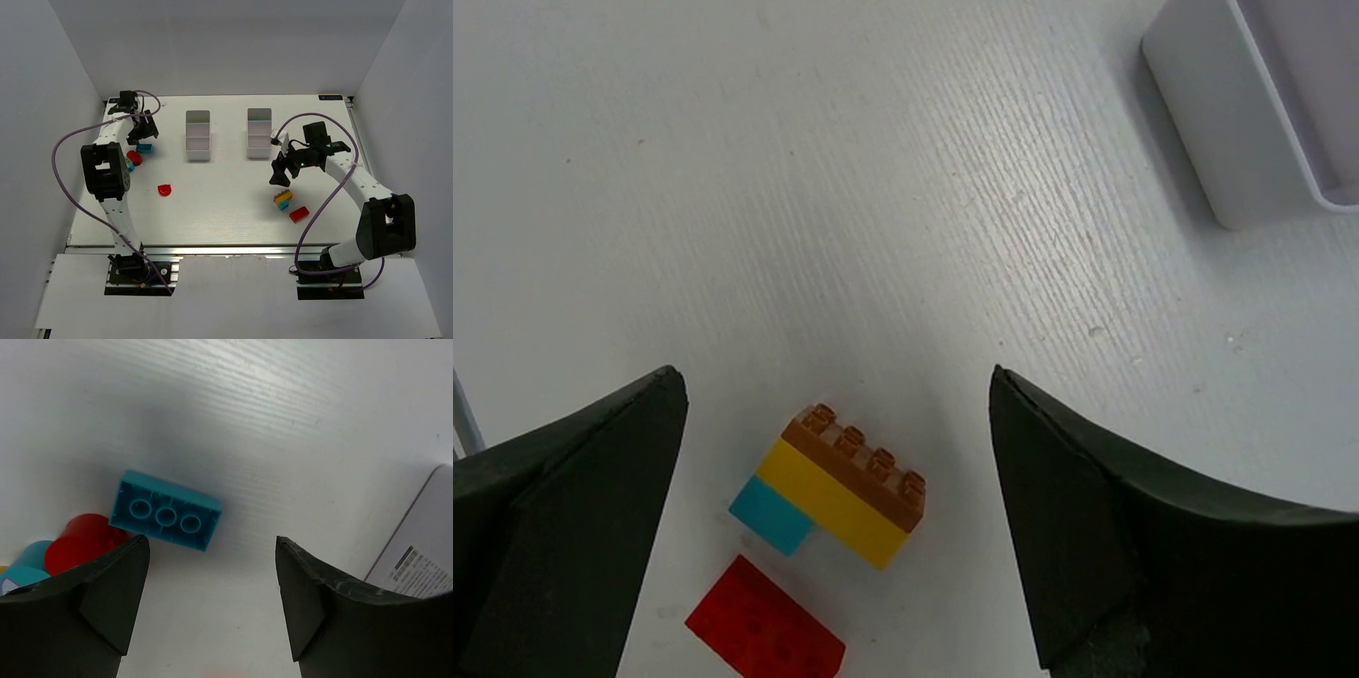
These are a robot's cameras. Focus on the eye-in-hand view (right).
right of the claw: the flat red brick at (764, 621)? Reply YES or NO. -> NO.
